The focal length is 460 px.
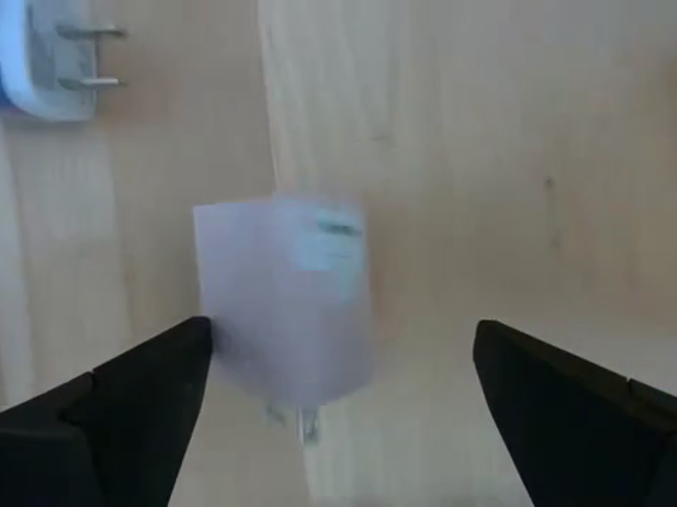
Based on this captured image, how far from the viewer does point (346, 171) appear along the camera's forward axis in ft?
0.419

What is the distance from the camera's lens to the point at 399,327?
132 mm

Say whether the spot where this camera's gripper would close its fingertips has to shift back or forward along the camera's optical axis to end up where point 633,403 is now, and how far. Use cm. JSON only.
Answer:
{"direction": "back", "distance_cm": 4.0}

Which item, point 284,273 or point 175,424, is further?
point 284,273

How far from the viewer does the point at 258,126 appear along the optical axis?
127mm

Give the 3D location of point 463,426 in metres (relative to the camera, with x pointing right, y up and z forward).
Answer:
(0.036, -0.050, 0.134)

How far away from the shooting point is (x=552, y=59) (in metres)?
0.124

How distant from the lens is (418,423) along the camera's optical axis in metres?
0.134

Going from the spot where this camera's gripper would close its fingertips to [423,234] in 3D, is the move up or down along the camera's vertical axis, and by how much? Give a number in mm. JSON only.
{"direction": "up", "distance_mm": 25}

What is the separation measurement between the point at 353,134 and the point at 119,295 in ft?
0.274

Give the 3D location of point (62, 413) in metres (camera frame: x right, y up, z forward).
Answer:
(-0.037, -0.021, 0.058)

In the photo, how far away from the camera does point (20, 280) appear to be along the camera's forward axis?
132 mm

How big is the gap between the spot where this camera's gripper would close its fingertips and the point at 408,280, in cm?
3.1

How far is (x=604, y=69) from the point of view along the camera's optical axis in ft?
0.408

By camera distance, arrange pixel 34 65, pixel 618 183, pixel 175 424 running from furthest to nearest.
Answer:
1. pixel 618 183
2. pixel 34 65
3. pixel 175 424

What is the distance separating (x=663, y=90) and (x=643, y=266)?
4.6cm

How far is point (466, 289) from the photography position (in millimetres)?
130

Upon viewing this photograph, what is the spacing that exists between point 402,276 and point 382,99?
49 millimetres

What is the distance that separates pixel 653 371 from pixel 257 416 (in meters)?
0.112

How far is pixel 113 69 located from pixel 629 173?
14.5 cm

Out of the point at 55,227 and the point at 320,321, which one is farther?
the point at 55,227

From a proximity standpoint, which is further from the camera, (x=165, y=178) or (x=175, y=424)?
(x=165, y=178)

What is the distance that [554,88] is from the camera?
0.125 meters

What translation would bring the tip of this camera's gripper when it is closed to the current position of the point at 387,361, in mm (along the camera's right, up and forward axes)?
(13, -11, 23)

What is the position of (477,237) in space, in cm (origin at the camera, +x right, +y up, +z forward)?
(3.8, 0.4, 12.9)

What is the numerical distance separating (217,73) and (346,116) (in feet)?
0.125

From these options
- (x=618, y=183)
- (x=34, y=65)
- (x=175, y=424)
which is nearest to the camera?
(x=175, y=424)
